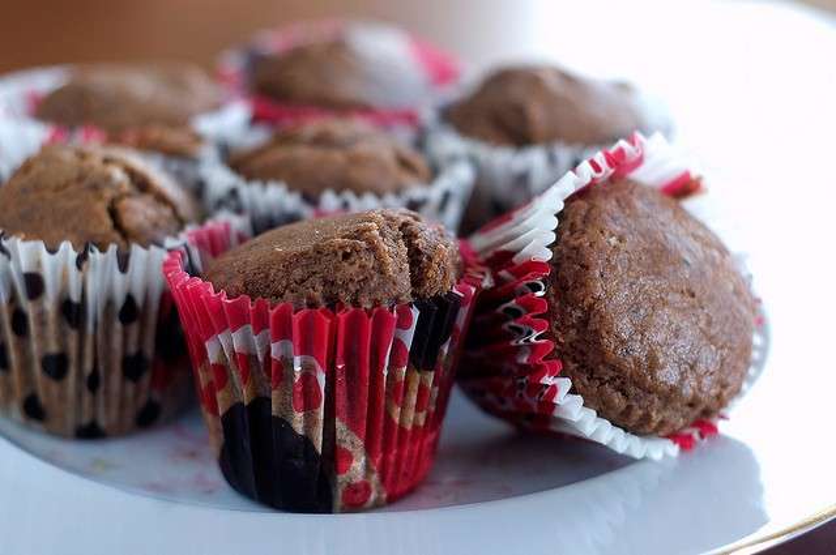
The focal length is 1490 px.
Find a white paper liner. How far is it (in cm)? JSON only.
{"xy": [536, 243], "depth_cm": 31.3}
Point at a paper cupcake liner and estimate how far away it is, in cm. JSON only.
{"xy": [523, 311], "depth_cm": 31.6}
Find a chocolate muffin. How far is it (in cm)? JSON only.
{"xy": [648, 308], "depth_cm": 31.1}
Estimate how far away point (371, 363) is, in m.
0.305
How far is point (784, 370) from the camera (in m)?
0.354
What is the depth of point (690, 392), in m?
0.312
